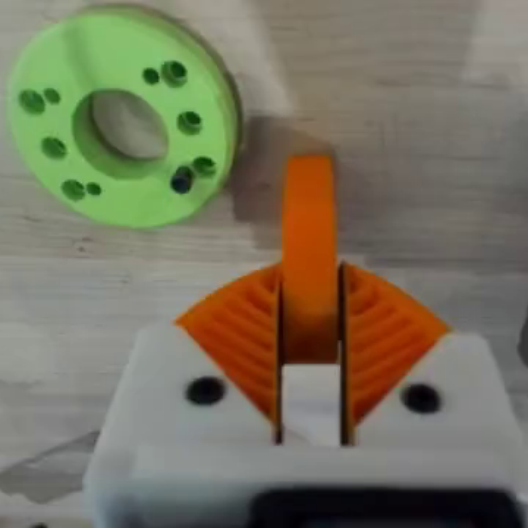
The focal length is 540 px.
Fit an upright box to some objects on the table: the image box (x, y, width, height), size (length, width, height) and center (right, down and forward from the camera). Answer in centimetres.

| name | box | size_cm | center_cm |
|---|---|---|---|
| green plastic ring | [9, 7, 230, 220] | [8.8, 8.4, 2.6] | [-5.4, -5.7, 22.1] |

